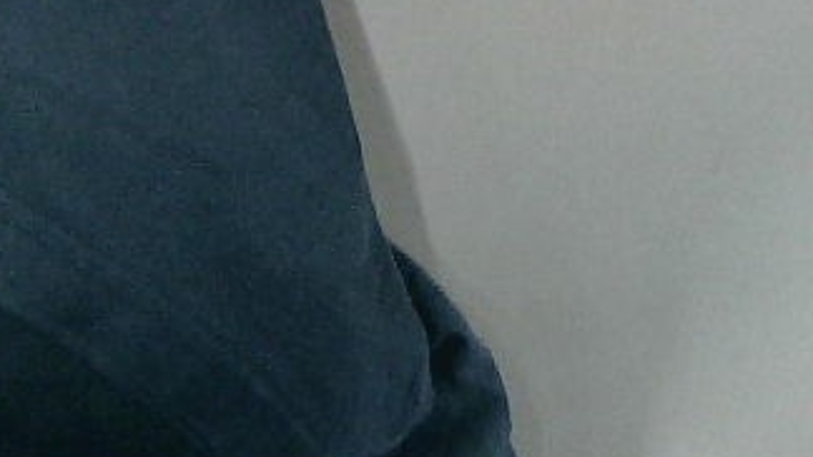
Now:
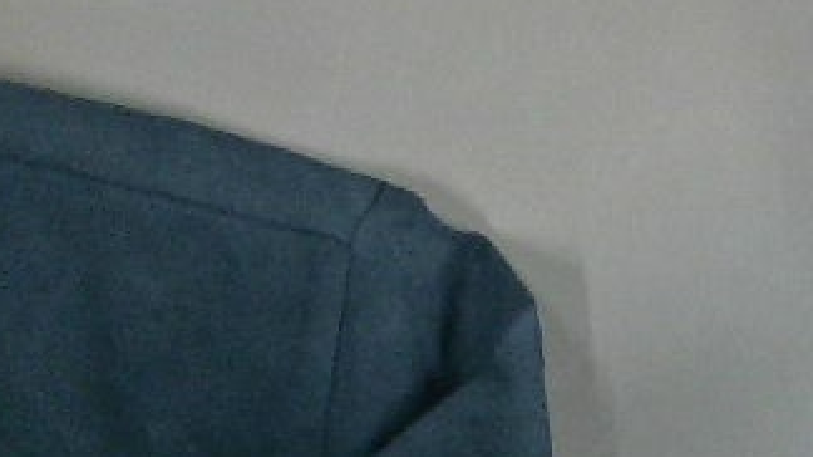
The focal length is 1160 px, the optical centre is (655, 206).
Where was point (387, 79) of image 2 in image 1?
out of view
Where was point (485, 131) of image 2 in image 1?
out of view
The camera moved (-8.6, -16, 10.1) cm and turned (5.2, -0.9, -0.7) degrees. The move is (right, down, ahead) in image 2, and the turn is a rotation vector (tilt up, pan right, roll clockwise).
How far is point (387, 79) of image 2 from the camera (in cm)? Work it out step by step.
Same point in image 1: out of view, so can't triangulate
Depth ~ 27.7 cm
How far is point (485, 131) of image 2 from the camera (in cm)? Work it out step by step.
Same point in image 1: out of view, so can't triangulate
Depth ~ 27.5 cm
